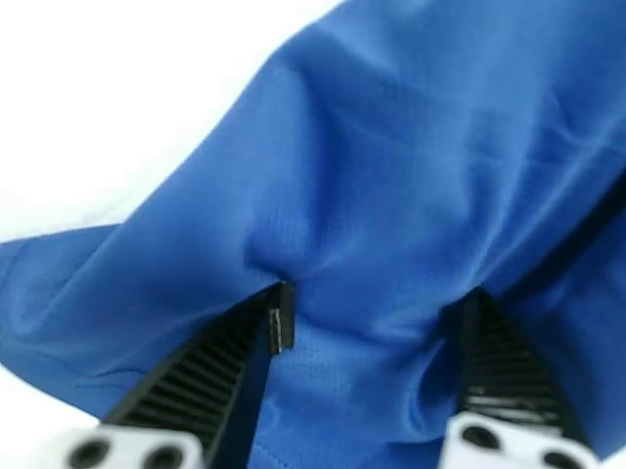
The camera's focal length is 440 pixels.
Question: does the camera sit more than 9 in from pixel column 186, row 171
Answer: No

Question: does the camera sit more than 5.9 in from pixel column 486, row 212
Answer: No

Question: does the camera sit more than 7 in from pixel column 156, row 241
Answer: No

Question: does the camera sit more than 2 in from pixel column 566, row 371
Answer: Yes

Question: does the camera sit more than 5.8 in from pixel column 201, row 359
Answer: No

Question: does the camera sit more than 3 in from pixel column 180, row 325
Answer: Yes

